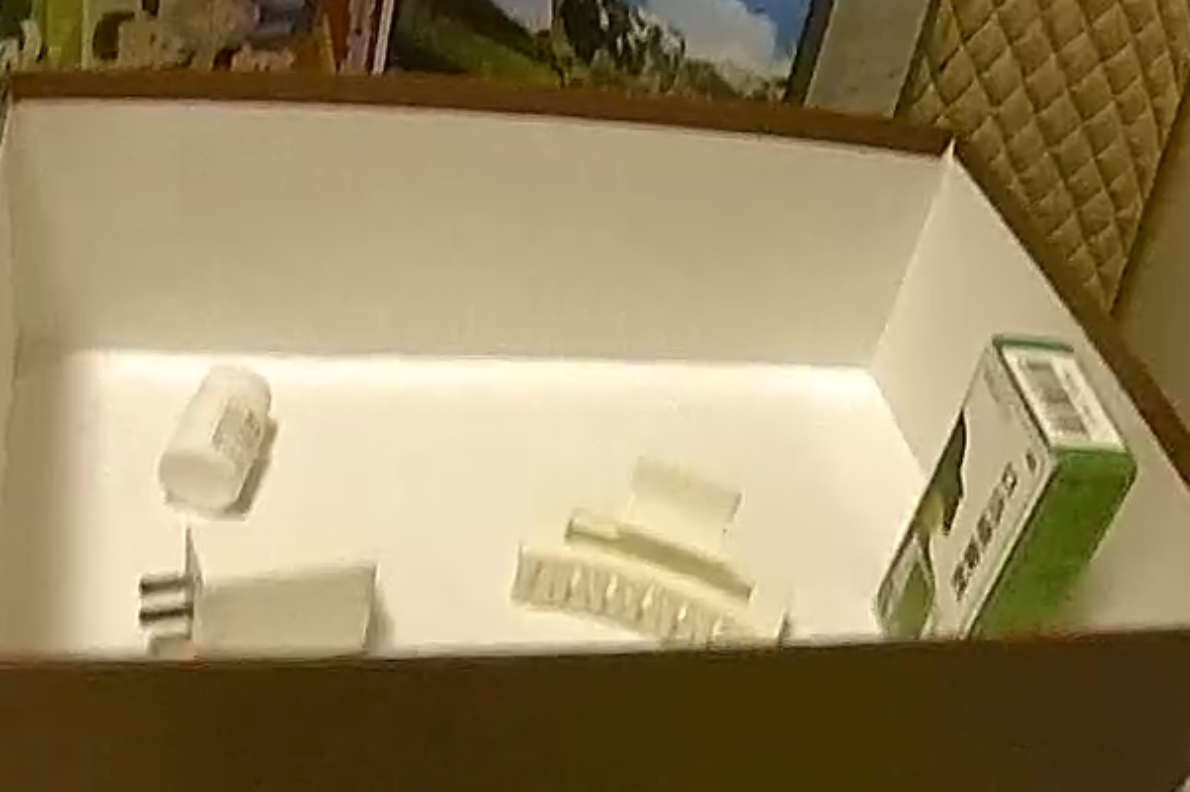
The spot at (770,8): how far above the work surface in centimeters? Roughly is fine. 12 centimeters.
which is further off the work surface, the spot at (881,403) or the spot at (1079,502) The spot at (1079,502).
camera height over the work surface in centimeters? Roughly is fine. 34 centimeters.
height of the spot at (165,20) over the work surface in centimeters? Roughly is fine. 9 centimeters.
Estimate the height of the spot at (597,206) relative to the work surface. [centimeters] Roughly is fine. 7 centimeters.
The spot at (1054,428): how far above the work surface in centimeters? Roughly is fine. 12 centimeters.
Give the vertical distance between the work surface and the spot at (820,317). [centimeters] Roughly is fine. 3 centimeters.
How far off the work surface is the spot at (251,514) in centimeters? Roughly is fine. 0 centimeters.
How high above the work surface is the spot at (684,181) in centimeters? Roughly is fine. 8 centimeters.
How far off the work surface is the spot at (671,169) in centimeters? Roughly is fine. 9 centimeters.
